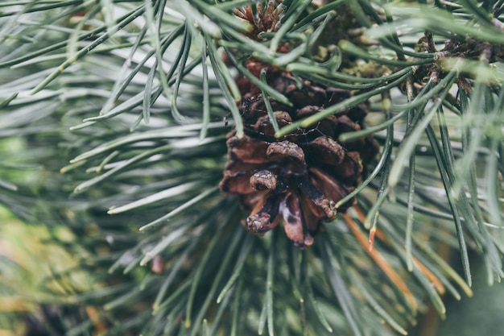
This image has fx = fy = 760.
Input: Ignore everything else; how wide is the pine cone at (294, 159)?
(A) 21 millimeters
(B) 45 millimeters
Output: (B) 45 millimeters
